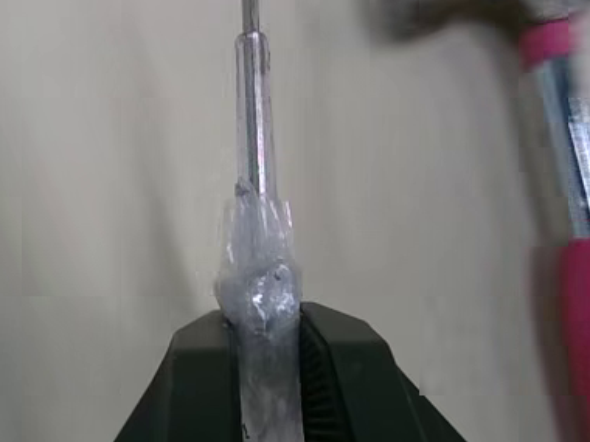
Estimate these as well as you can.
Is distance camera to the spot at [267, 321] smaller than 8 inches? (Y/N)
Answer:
Y.
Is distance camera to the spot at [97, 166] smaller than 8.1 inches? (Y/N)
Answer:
Y.
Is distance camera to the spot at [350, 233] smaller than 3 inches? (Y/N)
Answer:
N.
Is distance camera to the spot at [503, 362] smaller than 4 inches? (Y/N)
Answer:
N.
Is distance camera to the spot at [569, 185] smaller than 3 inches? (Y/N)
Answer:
N.
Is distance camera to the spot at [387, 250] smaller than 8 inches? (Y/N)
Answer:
Y.
